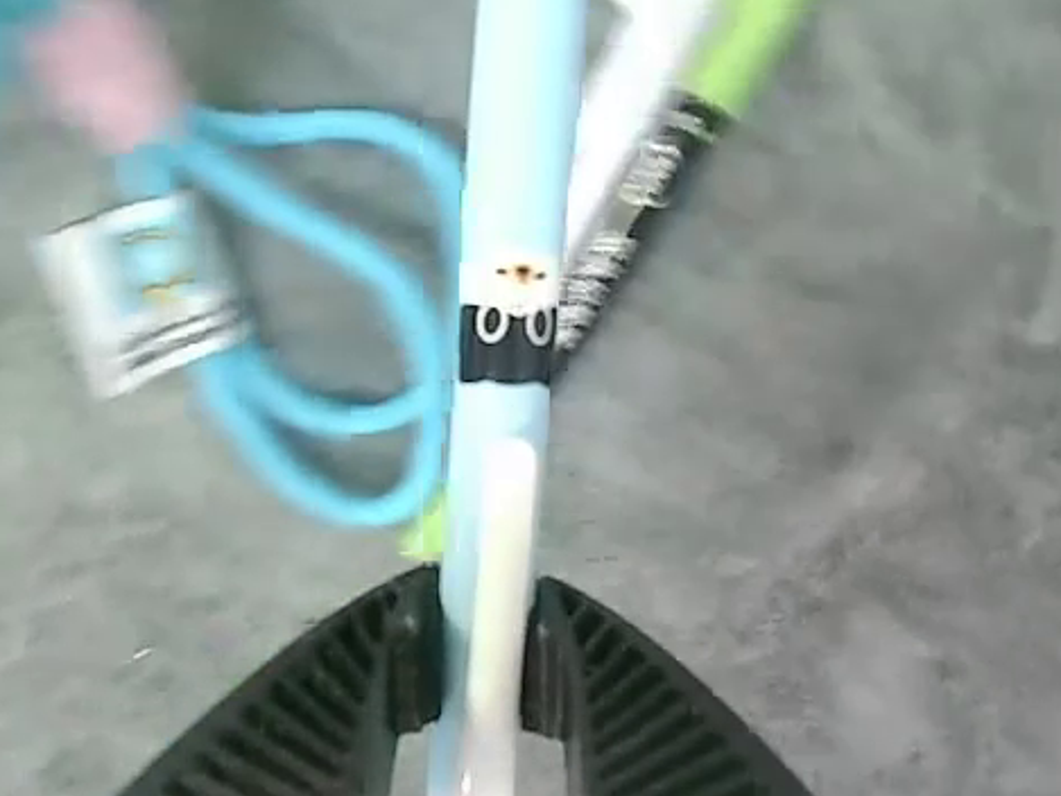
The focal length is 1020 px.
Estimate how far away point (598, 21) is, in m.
0.194
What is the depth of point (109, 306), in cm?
18.2
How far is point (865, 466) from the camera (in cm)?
21.1
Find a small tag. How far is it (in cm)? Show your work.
Position in the image: (141, 286)
Endpoints: (108, 211), (175, 366)
Apparent span = sqrt((175 - 108)**2 + (366 - 211)**2) = 169 px
Real span ~ 3.0 cm
Depth = focal length * real span / apparent span = 1020 * 3.0 / 169 = 18.1 cm
